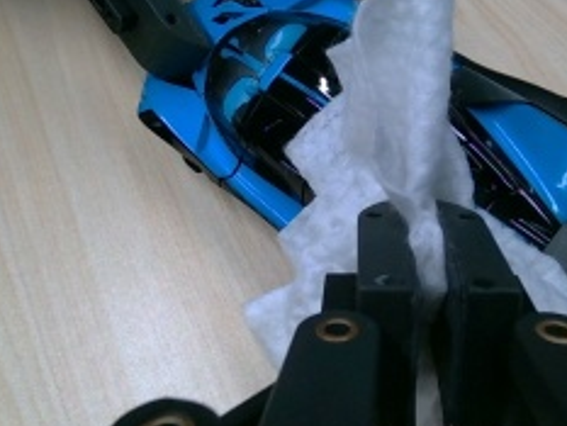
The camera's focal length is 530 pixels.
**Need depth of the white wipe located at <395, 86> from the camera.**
3.7 inches

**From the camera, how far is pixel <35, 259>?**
6.6 inches

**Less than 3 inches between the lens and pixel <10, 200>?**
nope

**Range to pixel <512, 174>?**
4.4 inches

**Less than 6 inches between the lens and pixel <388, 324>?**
yep

